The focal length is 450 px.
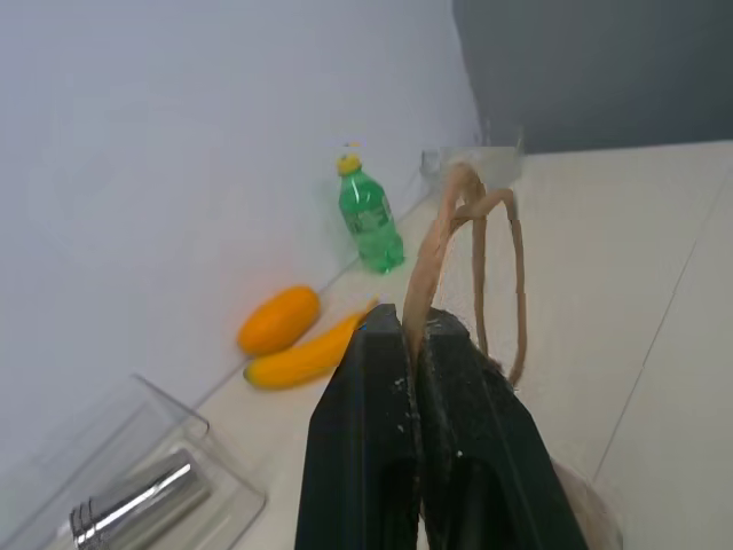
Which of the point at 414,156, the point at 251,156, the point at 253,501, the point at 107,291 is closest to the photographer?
the point at 253,501

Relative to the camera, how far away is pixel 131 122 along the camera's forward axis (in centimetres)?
44.6

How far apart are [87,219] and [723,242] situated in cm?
61.2

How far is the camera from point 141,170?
46.0 centimetres

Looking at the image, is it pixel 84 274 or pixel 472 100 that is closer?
pixel 84 274

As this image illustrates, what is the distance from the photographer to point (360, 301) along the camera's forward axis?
58.0cm

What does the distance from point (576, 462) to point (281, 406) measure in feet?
0.93

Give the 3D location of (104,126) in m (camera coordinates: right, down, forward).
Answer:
(-0.252, -0.146, 0.431)

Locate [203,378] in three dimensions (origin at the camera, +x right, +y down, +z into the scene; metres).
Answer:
(-0.188, 0.118, 0.521)

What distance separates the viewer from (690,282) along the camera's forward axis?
1.312ft

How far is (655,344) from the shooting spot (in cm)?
36.0

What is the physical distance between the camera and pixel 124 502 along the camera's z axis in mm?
363

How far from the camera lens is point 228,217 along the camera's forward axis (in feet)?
1.74

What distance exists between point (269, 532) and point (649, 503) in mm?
267

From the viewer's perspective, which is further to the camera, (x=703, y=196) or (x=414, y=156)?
(x=414, y=156)

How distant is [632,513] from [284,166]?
19.52 inches

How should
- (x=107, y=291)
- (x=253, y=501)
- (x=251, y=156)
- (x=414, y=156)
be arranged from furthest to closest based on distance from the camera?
(x=414, y=156)
(x=251, y=156)
(x=107, y=291)
(x=253, y=501)

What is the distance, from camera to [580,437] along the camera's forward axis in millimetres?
319

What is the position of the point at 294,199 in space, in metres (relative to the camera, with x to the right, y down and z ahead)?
(-0.093, -0.101, 0.592)

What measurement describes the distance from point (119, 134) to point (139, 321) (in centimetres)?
19.0

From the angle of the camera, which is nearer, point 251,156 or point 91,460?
point 91,460

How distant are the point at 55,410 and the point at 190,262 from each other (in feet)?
0.63

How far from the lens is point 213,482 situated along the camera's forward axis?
1.332ft
